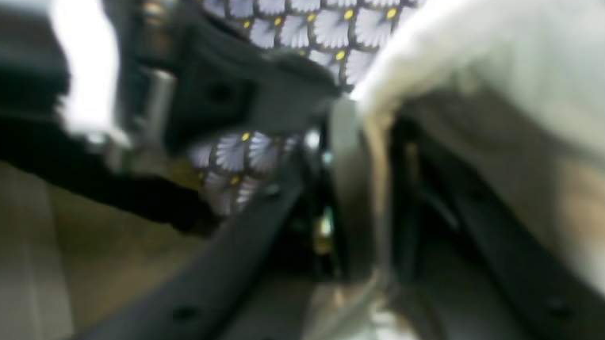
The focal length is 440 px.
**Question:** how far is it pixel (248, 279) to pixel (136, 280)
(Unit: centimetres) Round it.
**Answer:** The distance is about 151 cm.

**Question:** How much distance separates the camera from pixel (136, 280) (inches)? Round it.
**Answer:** 58 in.

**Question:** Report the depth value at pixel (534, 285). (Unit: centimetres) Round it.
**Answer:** The camera is 6 cm from pixel (534, 285).

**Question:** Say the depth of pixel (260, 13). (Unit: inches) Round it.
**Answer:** Roughly 12 in from the viewpoint.

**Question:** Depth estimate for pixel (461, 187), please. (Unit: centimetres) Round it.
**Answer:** Depth: 8 cm.

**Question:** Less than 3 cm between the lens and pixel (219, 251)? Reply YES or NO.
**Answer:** NO

